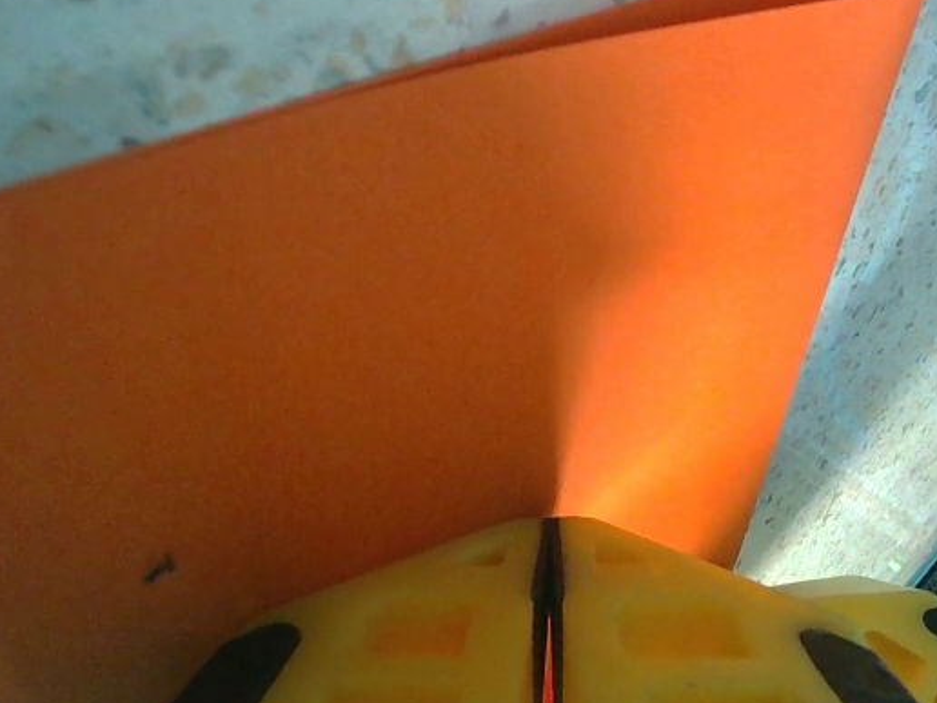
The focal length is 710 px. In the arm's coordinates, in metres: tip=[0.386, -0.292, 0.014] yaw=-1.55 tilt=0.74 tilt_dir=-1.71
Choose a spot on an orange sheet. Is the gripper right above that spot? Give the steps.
Orange sheet: at (305, 342)
Where the gripper would land: (538, 543)
Offset right in the picture ≈ -0.024 m
Offset up in the picture ≈ 0.047 m
Picture right, in the arm's axes = (cos(yaw), sin(yaw)) = (cos(-1.55), sin(-1.55)) = (0.021, -1.000)
Picture up, in the arm's axes = (-sin(yaw), cos(yaw)) = (1.000, 0.021)
Move = offset right × picture right + offset up × picture up = -0.024 × (0.021, -1.000) + 0.047 × (1.000, 0.021) = (0.046, 0.025) m
Goal = tip + move = (0.386, -0.292) + (0.046, 0.025) = (0.432, -0.267) m
Distance to move = √(0.046² + 0.025²) = 0.052 m
Lined up (within 0.02 m)? 0.052 ≥ 0.02, so no
